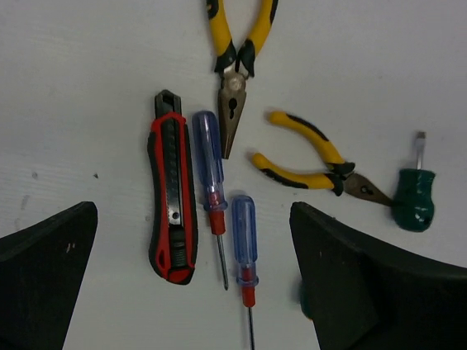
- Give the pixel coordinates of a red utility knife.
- (171, 194)
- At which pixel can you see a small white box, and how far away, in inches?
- This photo doesn't show any small white box.
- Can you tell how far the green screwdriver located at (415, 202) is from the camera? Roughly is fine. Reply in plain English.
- Roughly 12 inches from the viewpoint.
